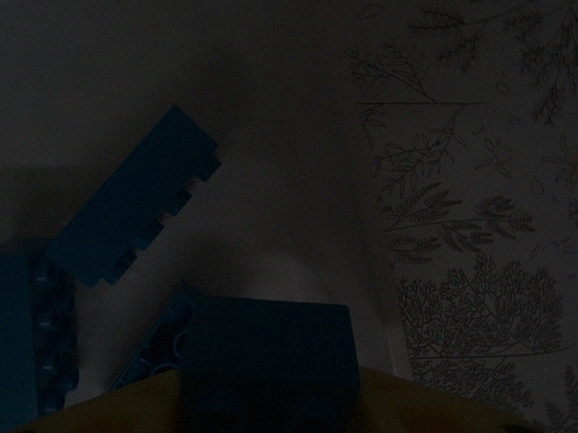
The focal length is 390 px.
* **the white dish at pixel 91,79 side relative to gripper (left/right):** left
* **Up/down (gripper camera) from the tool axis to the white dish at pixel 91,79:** up
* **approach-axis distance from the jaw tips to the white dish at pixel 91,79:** 8.8 cm
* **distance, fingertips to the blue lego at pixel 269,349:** 2.6 cm
